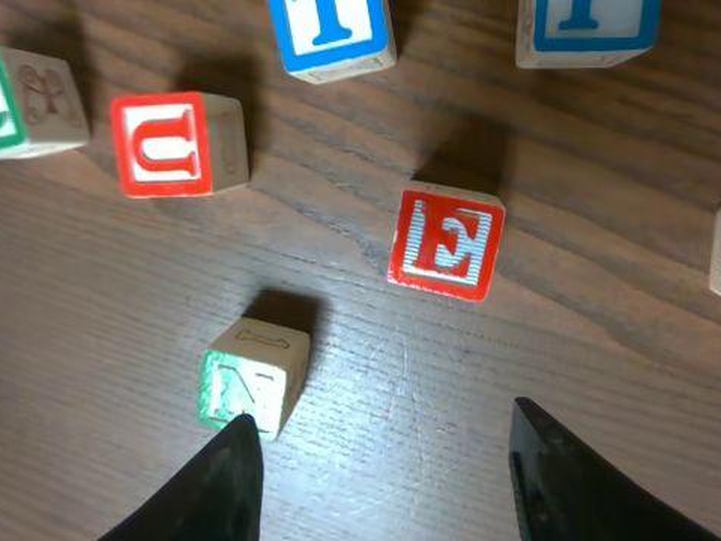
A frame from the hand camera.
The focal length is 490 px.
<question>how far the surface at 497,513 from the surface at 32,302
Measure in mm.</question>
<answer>211 mm</answer>
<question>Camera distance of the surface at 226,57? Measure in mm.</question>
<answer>167 mm</answer>
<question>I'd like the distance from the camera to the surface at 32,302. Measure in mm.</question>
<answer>205 mm</answer>
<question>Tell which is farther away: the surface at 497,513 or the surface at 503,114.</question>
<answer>the surface at 497,513</answer>
